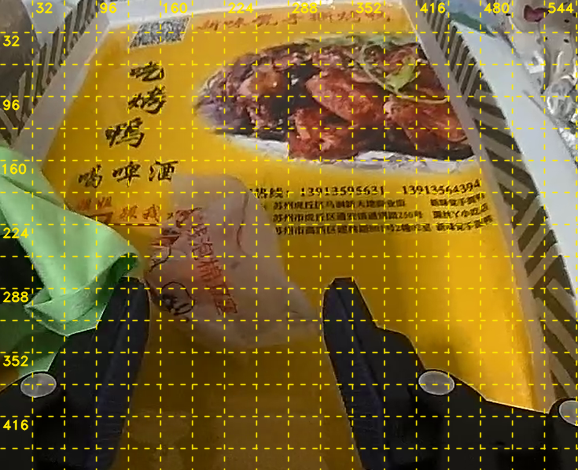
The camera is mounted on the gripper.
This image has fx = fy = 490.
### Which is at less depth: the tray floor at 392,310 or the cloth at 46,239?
The cloth.

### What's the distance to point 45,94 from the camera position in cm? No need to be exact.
Roughly 24 cm.

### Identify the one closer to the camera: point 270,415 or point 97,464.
Point 97,464.

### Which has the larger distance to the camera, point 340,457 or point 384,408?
Point 340,457.

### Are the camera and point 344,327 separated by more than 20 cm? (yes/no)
No.

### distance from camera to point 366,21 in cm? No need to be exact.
Roughly 29 cm.

